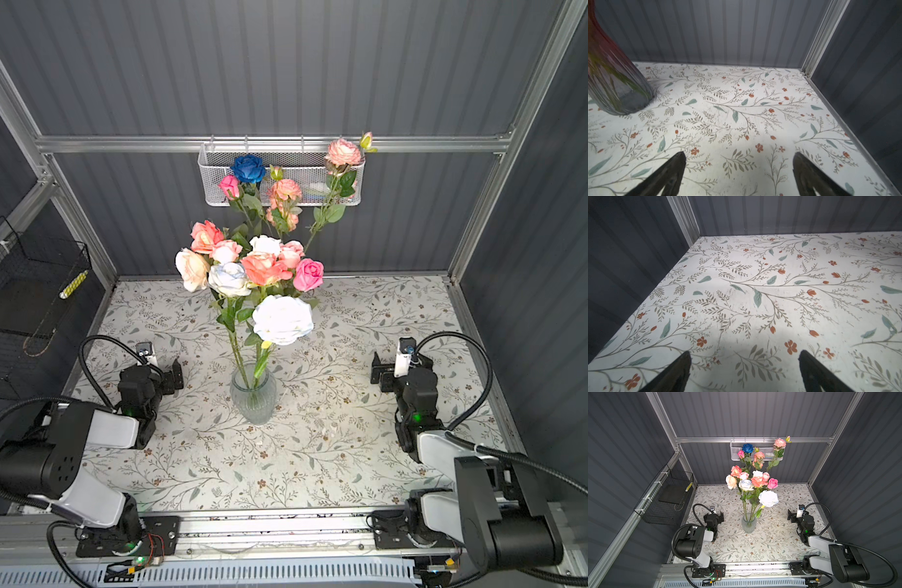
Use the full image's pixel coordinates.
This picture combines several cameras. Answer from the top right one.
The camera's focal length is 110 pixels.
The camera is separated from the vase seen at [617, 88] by 0.229 m.
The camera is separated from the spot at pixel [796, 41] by 0.441 m.
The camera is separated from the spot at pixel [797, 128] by 0.260 m.
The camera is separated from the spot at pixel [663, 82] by 0.363 m.
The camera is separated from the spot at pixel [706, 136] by 0.236 m.
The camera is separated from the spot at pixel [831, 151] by 0.224 m.
